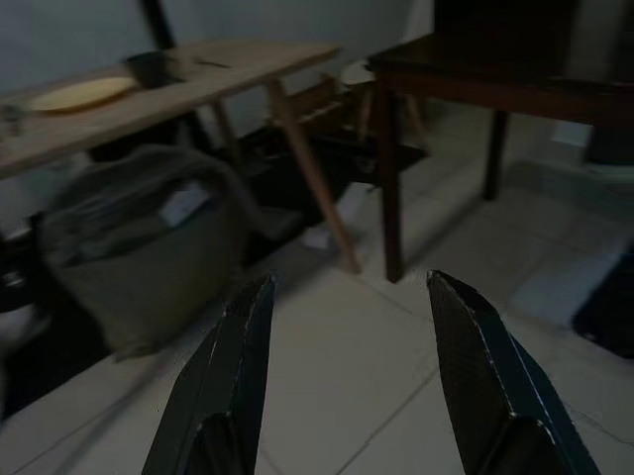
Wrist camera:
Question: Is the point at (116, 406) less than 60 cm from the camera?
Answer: no

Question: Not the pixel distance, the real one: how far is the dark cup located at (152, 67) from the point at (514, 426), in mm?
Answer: 935

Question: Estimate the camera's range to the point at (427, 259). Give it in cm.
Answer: 130.6

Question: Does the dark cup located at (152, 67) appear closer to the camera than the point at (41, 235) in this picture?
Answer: yes

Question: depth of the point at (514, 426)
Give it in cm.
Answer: 6.8

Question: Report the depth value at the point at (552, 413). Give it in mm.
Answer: 68

